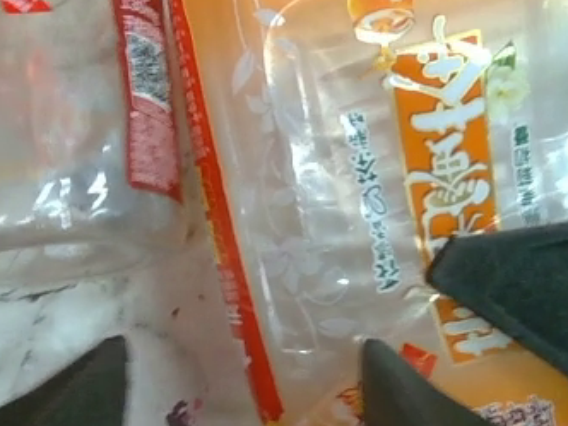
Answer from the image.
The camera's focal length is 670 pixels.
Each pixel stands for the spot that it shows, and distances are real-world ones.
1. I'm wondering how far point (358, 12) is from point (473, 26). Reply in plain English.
My estimate is 23 mm.
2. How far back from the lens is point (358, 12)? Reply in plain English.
Close to 140 mm.
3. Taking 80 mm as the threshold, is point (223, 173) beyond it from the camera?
Yes
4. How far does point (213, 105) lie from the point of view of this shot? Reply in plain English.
Approximately 141 mm.
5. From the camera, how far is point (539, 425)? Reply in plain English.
Roughly 153 mm from the viewpoint.
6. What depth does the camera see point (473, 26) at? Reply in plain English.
The depth is 139 mm.
